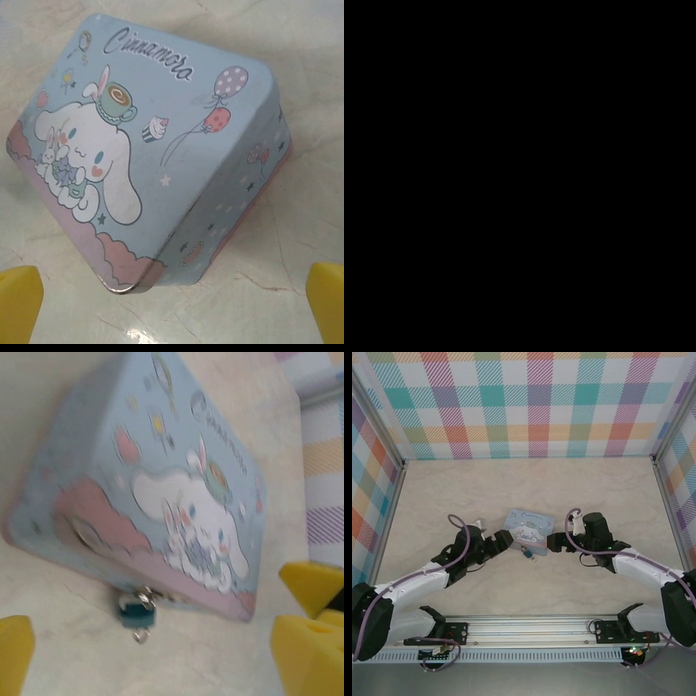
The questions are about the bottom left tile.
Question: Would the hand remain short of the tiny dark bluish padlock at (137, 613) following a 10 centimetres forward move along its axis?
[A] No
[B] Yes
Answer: [A]

